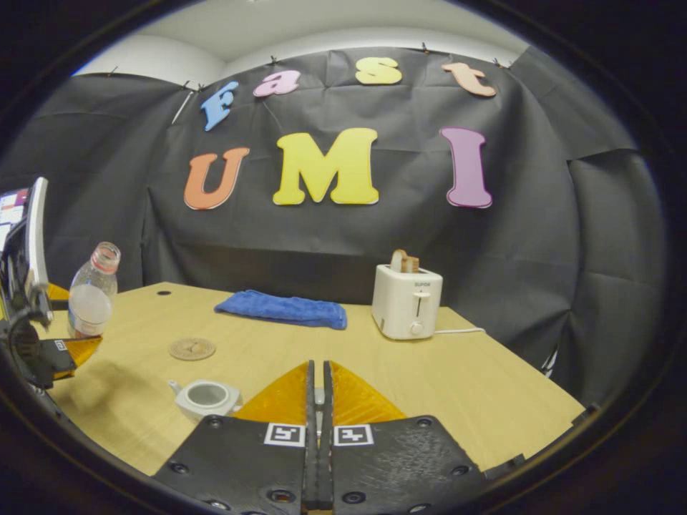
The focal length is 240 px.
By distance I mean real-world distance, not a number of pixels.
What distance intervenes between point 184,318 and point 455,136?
1.004 m

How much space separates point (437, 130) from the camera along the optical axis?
0.608m

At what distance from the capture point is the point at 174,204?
0.780 metres

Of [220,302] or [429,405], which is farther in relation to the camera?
[220,302]

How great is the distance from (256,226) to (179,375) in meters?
0.617

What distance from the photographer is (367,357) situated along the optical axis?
40.2 cm

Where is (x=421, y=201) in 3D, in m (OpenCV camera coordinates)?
(0.240, -0.193, 0.643)

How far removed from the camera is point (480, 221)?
0.606m

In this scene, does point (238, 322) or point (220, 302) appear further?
point (220, 302)

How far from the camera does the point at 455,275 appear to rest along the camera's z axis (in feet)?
2.187

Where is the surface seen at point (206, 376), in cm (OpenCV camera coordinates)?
(-21.2, 21.4, 26.4)

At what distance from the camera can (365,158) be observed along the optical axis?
68.0cm

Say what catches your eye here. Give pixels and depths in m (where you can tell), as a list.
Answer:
- teapot [206, 397]: 0.171 m
- bottle [91, 293]
- blue towel [281, 309]: 0.587 m
- pale wooden table [435, 386]: 0.288 m
- white toaster [406, 302]: 0.467 m

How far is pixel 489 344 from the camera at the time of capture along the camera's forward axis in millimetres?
424

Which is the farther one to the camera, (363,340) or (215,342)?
(363,340)

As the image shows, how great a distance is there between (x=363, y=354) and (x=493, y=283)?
1.660 ft

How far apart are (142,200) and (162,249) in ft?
0.992

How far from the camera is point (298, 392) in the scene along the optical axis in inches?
3.88
